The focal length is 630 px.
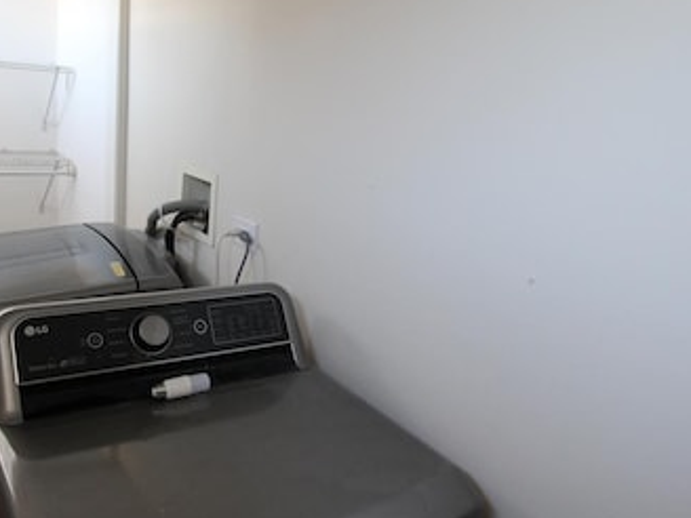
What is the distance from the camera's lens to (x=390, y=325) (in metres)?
1.22

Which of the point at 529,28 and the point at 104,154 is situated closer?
the point at 529,28

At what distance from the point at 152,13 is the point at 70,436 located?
1.50 metres

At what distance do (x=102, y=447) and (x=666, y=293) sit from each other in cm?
83

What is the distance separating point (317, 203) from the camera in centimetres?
138

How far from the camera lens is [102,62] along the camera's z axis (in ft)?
7.79

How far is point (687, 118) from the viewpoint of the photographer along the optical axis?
2.62 feet

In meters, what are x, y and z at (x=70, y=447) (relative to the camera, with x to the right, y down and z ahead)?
(-0.44, 0.30, 0.95)

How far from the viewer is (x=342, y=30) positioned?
1276mm

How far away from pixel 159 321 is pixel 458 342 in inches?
21.8

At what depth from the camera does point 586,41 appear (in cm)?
89

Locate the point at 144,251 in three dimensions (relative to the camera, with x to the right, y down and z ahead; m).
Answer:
(-0.56, -0.02, 1.69)

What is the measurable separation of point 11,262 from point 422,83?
1.07 metres

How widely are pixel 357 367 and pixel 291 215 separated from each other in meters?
0.39

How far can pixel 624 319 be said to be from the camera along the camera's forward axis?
0.87 metres

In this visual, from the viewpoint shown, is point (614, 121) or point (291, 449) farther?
point (291, 449)

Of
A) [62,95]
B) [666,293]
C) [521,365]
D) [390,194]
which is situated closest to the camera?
[666,293]

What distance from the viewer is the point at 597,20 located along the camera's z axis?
0.88 metres

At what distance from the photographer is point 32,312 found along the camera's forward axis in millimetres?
1058

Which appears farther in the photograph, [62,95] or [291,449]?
[62,95]

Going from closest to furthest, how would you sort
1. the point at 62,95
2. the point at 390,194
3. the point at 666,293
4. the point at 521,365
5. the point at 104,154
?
the point at 666,293 < the point at 521,365 < the point at 390,194 < the point at 104,154 < the point at 62,95

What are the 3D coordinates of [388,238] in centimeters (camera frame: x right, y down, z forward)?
(8, -4, 121)

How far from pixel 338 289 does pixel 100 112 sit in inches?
62.9
